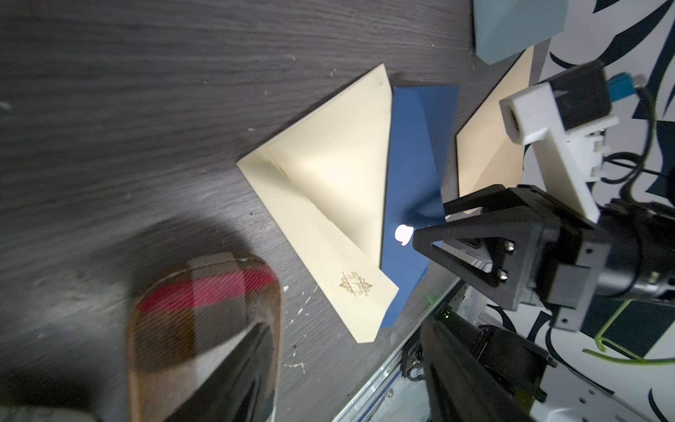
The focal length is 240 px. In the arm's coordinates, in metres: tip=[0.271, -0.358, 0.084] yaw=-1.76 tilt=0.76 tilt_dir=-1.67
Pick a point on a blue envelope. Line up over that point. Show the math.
Blue envelope: pixel (425, 106)
Where the gripper would land: (268, 261)
Error right in the picture ≈ 0.143 m
Error up in the picture ≈ 0.075 m
Picture right, in the arm's axes = (cos(yaw), sin(yaw)) = (cos(-1.76), sin(-1.76)) = (-0.188, -0.982)
Picture up, in the arm's axes = (-sin(yaw), cos(yaw)) = (0.982, -0.188)
Move = error right · picture right + error up · picture up = 0.143 · (-0.188, -0.982) + 0.075 · (0.982, -0.188) = (0.047, -0.155) m
Target = tip + move = (0.271, -0.358) + (0.047, -0.155) = (0.318, -0.513) m
Distance to move = √(0.047² + (-0.155)²) = 0.162 m
Lined up already (within 0.02 m)? 0.162 ≥ 0.02, so no
